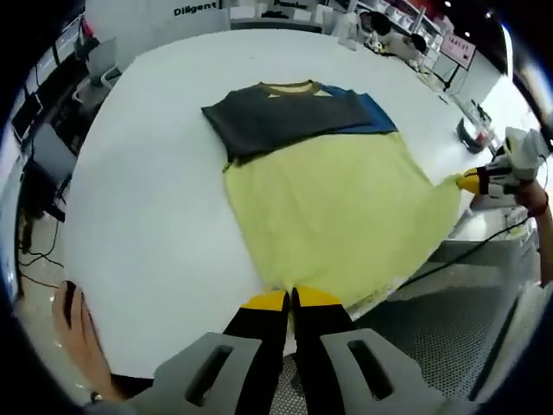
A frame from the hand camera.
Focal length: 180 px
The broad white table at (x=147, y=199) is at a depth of 19.3 cm.
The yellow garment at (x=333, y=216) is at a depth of 21.5 cm.
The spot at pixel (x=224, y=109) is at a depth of 26.4 cm.
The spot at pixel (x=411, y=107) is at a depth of 42.5 cm.
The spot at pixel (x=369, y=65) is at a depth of 54.6 cm.
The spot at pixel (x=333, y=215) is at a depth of 21.5 cm.
